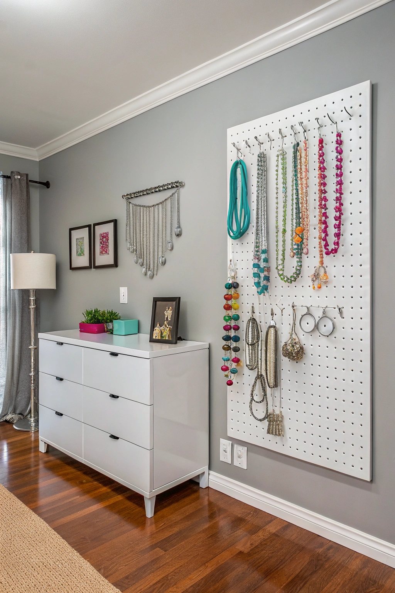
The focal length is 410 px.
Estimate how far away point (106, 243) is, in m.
2.971
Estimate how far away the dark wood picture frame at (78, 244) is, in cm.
327.1
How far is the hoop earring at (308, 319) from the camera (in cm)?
189.6
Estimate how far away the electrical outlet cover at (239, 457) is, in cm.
218.6
